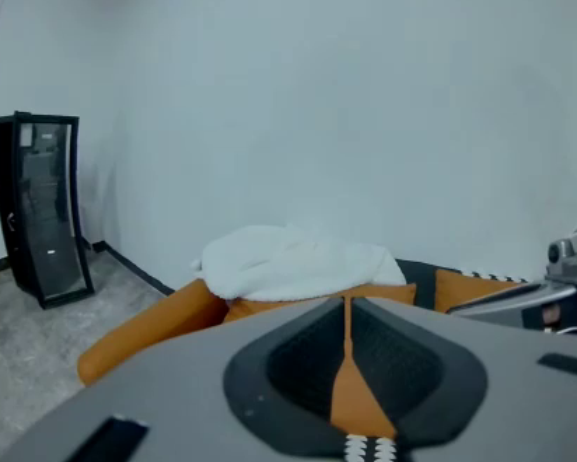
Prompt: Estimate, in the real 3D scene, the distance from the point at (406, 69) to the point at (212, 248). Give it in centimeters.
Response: 83.2 cm

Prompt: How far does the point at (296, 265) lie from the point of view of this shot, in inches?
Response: 23.3 in

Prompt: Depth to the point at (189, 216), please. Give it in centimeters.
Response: 102.4 cm

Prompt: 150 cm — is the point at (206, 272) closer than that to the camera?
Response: Yes

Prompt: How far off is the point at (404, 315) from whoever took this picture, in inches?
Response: 3.3 in

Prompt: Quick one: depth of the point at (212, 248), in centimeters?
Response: 70.0 cm

